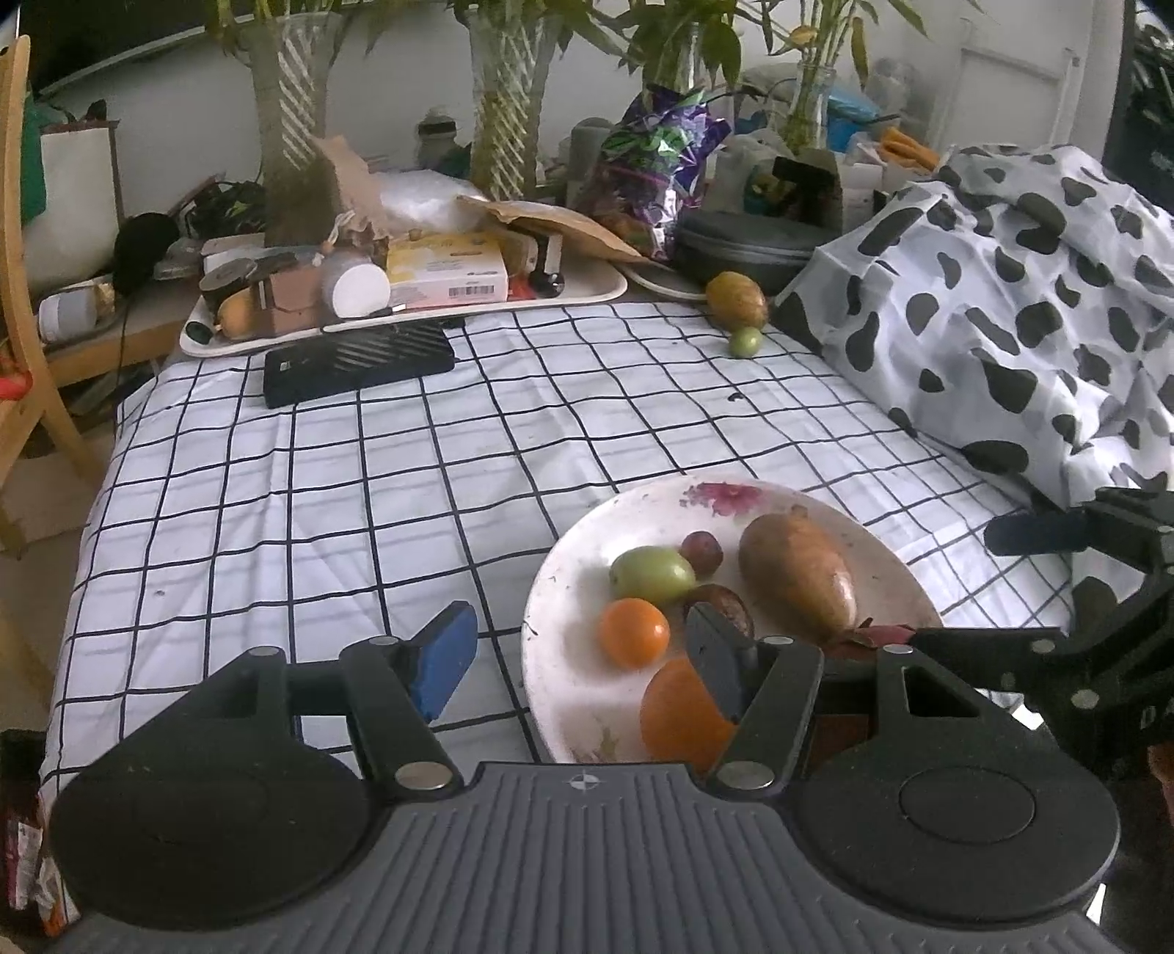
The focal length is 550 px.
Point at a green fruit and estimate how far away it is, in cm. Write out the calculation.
Pixel: (654, 574)
Opposite edges: (610, 575), (695, 575)
Apparent size = 695 - 610 = 85 px
Physical size: about 3.8 cm
Depth = focal length * physical size / apparent size = 550 * 3.8 / 85 = 24.6 cm
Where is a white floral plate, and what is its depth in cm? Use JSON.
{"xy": [585, 704], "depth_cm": 20.6}
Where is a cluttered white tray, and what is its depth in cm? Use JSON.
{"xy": [593, 282], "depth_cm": 51.9}
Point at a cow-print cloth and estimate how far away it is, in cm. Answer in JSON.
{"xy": [1000, 312], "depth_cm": 45.1}
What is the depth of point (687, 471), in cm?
33.8
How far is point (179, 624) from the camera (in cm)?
20.9
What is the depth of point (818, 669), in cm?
8.8
